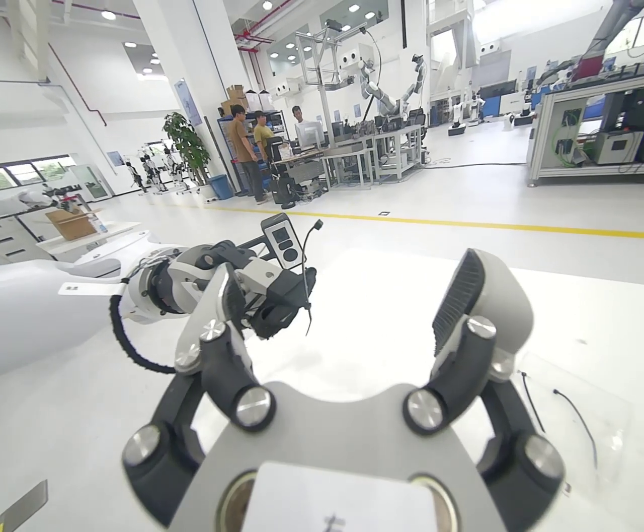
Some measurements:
direct distance the table at 383,341–the spot at pixel 173,160 = 22.2ft.
the spot at pixel 190,272 distance from viewpoint = 0.5ft.
the table at 383,341 camera depth = 1.3ft.
the spot at pixel 466,50 farther than the spot at pixel 103,234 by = 9.5ft.
measured distance the spot at pixel 206,492 to the spot at pixel 228,49 = 20.0ft.
camera depth of the spot at pixel 173,160 = 17.4ft.
camera distance the spot at pixel 228,49 minus the spot at pixel 206,492 = 13.9ft.
lens-to-spot at pixel 209,50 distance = 13.5ft.
